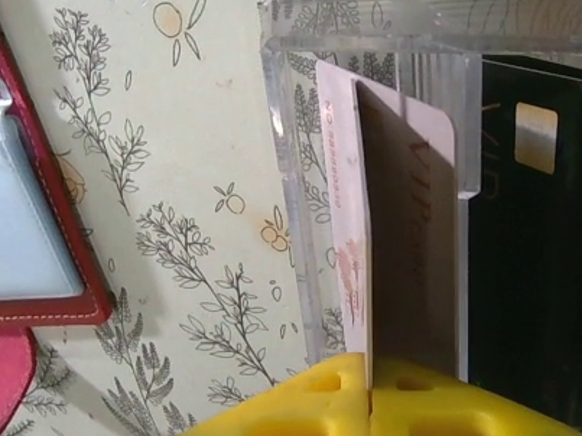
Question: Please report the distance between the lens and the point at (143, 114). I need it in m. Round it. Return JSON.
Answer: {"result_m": 0.16}

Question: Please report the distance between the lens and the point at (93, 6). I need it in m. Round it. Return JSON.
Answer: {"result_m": 0.15}

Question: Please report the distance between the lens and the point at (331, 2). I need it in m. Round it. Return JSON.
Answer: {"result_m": 0.12}

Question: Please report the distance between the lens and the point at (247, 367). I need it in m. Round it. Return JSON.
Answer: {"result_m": 0.19}

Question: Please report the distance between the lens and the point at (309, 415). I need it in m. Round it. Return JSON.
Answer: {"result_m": 0.07}

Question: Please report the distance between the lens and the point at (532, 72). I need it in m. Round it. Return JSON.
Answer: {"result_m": 0.08}

